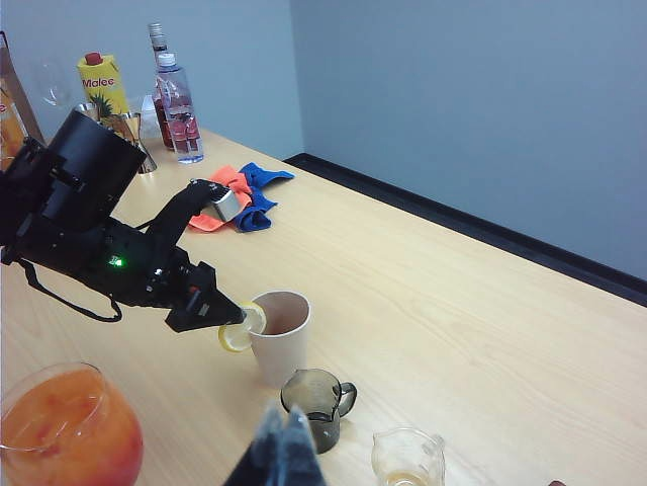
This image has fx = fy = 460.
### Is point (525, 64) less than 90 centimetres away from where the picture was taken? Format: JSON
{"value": false}

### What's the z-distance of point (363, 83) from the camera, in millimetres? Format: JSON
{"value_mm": 2260}

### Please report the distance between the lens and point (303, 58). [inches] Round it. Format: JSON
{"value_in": 99}

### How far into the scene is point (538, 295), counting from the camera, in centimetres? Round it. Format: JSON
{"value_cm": 63}

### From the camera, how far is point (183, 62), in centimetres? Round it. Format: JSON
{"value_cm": 214}

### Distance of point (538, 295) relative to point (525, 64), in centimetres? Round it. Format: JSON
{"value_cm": 128}

